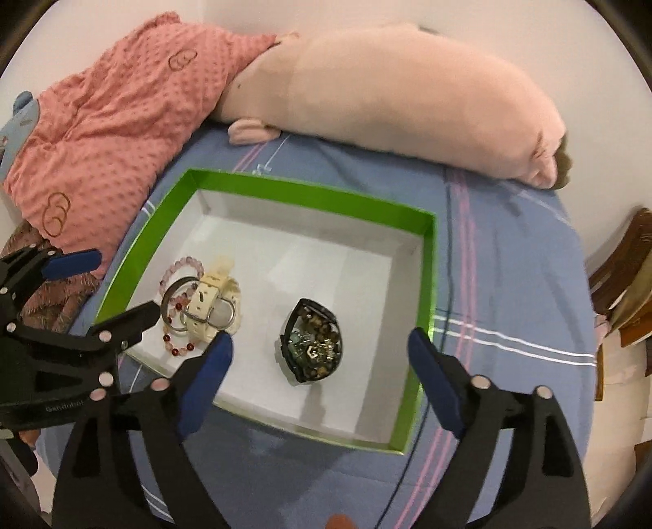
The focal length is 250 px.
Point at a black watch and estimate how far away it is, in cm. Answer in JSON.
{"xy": [314, 326], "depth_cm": 21.7}
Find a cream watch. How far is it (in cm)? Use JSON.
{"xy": [212, 297], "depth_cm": 19.1}
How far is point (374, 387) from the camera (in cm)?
20.9
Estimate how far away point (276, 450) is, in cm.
18.0
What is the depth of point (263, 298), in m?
0.252
